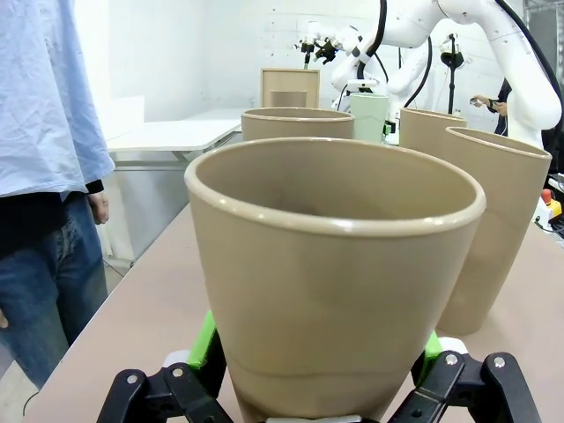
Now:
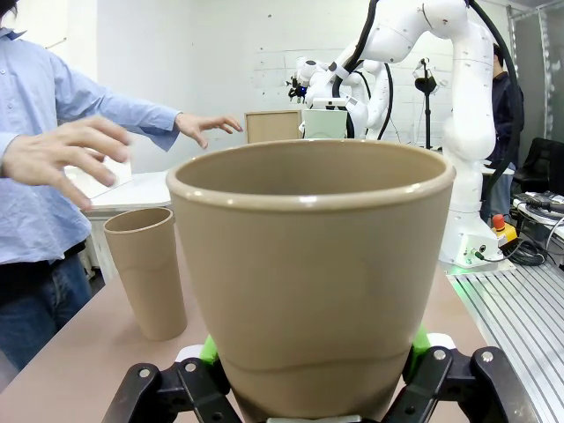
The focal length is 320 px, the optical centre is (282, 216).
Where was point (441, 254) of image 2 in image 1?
hidden
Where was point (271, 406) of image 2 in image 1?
on the gripper
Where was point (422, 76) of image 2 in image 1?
[449, 51]
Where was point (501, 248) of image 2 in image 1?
[550, 221]
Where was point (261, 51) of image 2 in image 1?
[273, 11]
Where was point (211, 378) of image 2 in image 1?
on the gripper
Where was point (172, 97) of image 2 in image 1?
[179, 49]
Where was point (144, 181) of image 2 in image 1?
[157, 126]
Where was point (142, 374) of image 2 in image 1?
on the gripper
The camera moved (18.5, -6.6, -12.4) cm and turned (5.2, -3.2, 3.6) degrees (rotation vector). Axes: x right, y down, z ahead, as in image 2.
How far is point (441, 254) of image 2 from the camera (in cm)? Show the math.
Same point in image 1: hidden, so can't triangulate
Depth ≈ 80.9 cm
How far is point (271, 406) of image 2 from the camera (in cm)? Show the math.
Same point in image 1: it moves with the camera, so can't triangulate
Depth ≈ 8.7 cm
